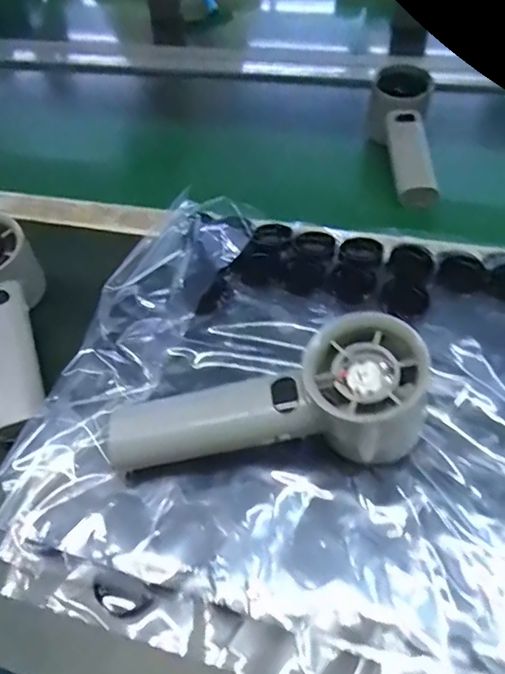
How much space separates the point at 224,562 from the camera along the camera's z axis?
25.2cm

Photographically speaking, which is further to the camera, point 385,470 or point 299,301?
point 299,301

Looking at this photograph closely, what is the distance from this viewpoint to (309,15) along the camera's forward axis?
1209mm

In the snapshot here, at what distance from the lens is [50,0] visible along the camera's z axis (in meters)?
1.222

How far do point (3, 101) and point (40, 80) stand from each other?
0.304ft

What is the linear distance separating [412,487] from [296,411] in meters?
0.071

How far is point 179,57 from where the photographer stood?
36.70 inches

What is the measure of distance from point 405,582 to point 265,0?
124.7 centimetres

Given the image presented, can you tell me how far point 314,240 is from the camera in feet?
1.239

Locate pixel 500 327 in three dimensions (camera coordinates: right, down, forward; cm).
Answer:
(15.3, -0.6, 32.9)

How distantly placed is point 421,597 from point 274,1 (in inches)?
49.14

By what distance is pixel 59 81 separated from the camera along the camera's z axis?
1.090 metres

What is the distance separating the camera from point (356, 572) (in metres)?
0.250

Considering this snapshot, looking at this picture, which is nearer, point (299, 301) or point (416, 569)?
point (416, 569)

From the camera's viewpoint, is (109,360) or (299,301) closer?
(109,360)

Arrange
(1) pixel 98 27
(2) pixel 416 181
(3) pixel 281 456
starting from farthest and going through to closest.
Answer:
(1) pixel 98 27
(2) pixel 416 181
(3) pixel 281 456

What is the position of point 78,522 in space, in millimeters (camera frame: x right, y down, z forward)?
(-88, 94, 270)

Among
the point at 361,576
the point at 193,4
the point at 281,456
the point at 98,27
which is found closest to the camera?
the point at 361,576

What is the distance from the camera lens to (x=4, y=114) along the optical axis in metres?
1.036

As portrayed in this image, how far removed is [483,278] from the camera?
353 mm

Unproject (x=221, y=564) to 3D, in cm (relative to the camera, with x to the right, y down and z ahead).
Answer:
(-1.4, 10.7, 25.2)

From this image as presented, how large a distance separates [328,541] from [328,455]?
44 mm

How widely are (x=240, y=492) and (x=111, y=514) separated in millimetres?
67
